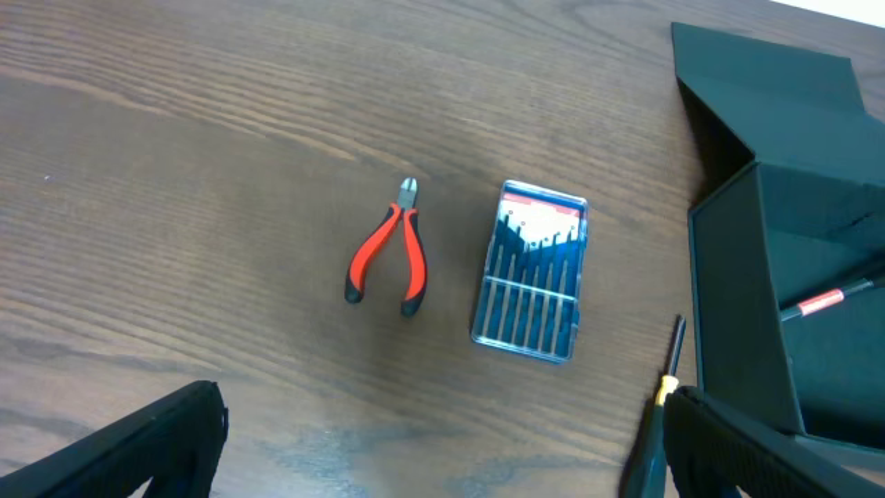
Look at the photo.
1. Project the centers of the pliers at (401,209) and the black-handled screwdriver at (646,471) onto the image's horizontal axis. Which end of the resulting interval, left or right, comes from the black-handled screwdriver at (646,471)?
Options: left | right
right
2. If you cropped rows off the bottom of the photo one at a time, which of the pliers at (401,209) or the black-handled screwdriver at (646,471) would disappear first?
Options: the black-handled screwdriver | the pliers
the black-handled screwdriver
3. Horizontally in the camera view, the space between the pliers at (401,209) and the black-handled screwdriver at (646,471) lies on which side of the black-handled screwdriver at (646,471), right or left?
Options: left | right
left
